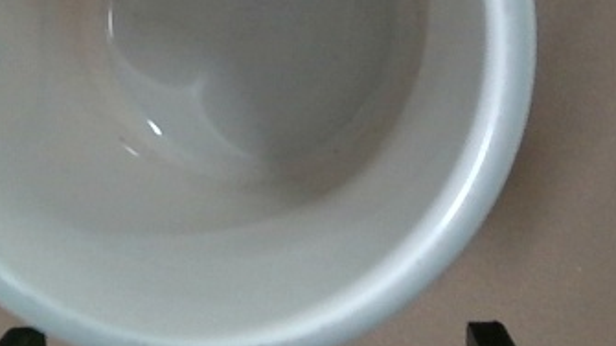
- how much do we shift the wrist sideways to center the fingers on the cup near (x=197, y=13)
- Left 0.017 metres
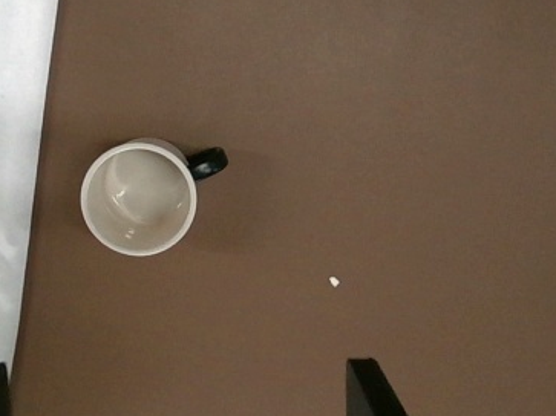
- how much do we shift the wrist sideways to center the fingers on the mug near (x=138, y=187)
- Left 0.061 metres
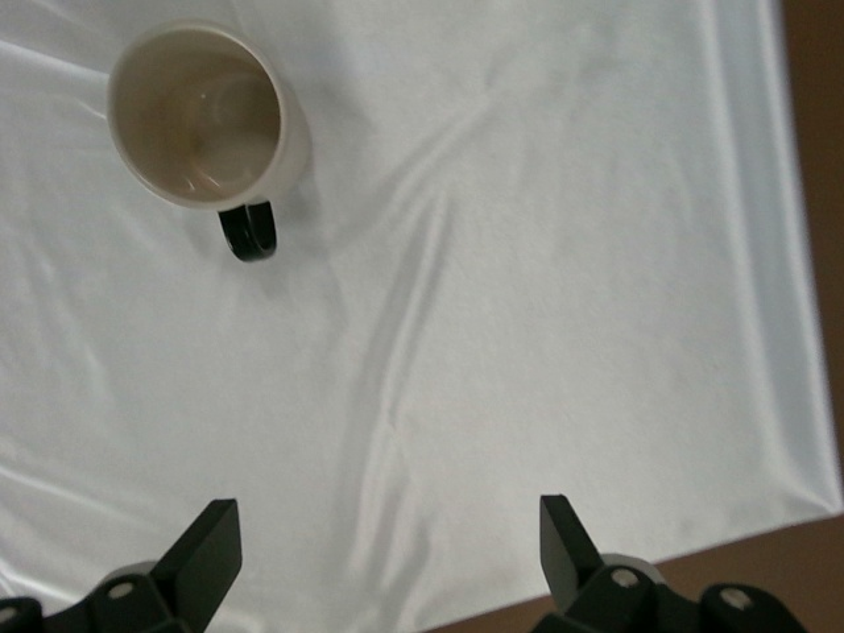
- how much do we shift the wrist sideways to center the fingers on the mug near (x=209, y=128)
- Left 0.131 metres
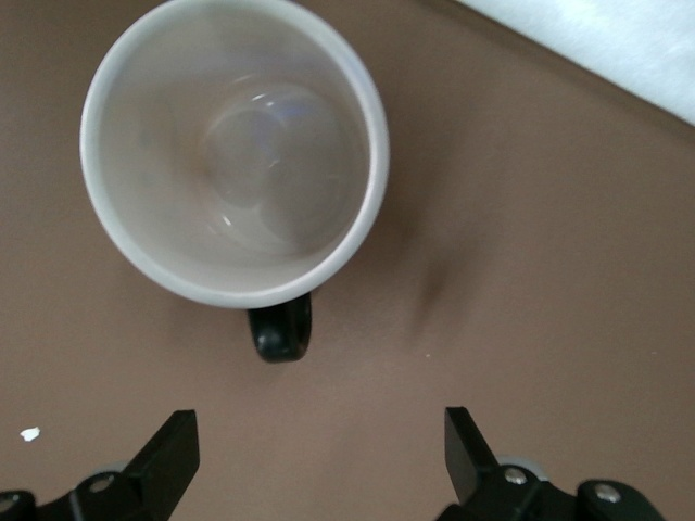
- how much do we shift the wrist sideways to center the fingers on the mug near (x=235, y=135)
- Left 0.046 metres
